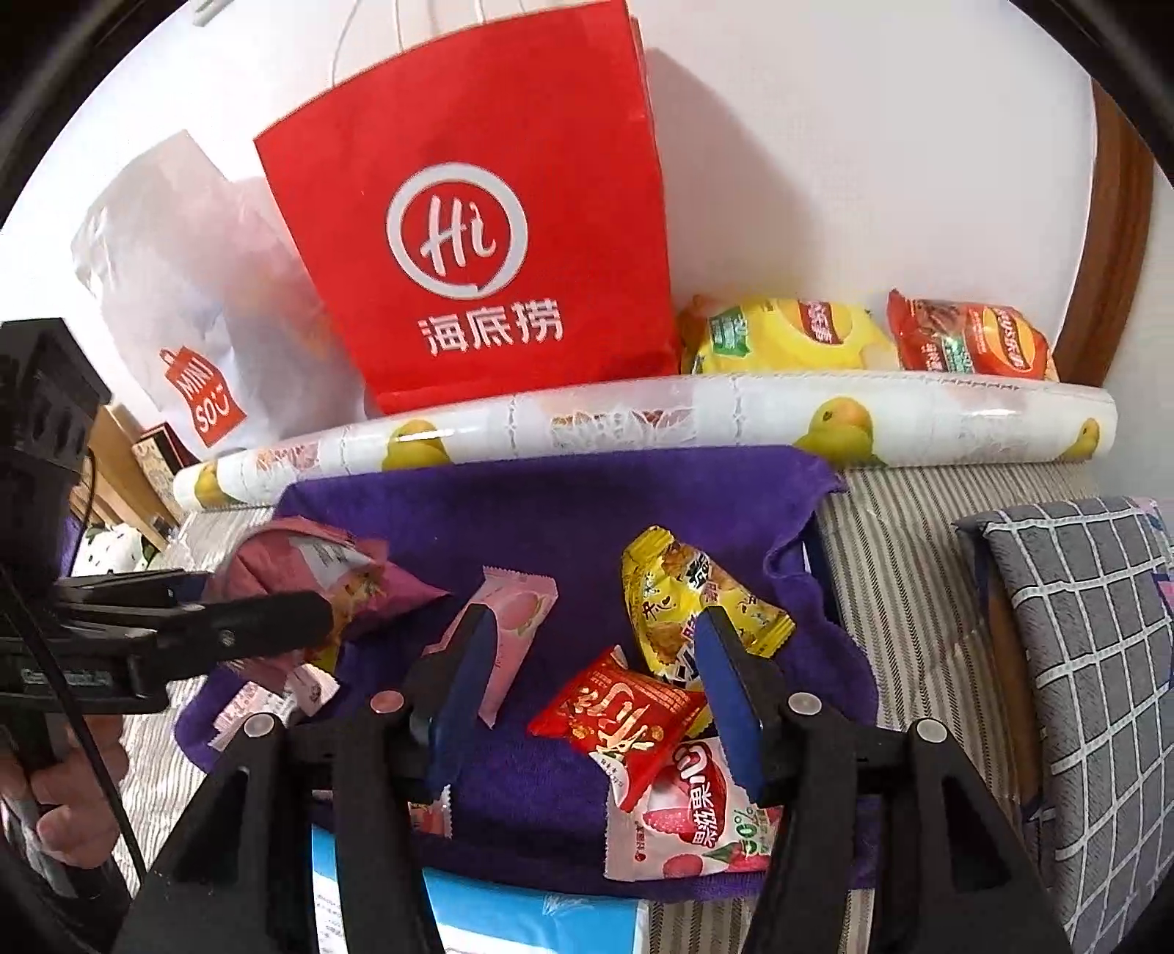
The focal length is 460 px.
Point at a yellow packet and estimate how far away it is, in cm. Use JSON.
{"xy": [683, 610], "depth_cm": 16.9}
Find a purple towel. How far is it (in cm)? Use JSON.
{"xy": [588, 514], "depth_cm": 24.8}
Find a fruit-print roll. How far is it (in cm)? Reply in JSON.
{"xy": [661, 426], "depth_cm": 23.5}
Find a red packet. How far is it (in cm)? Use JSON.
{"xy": [624, 712], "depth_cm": 15.5}
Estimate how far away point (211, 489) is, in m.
0.298
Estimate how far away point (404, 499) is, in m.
0.265
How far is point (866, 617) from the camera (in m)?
0.196
